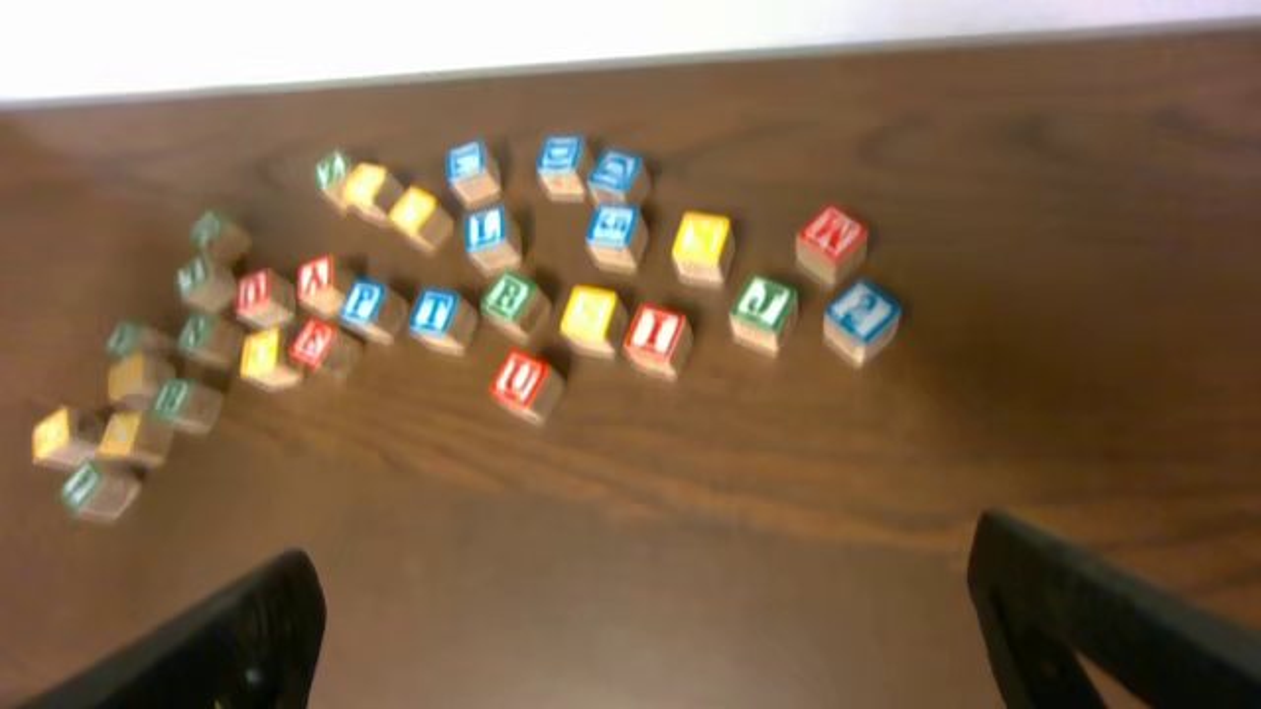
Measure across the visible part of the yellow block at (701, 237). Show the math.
Physical size ≈ 3.2 cm
Endpoints: (697, 262), (705, 213)
Size in the image = √((705 − 697)² + (262 − 213)²) = 50 px
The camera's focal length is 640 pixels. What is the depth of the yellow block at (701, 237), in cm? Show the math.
Distance = focal length × physical size / size in the image = 640 × 3.2 / 50 = 41.0 cm
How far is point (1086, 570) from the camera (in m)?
0.07
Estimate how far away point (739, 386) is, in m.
0.38
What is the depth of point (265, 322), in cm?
49.6
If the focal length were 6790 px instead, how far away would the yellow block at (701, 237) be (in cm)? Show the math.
Distance = focal length × physical size / size in the image = 6790 × 3.2 / 50 = 434.6 cm
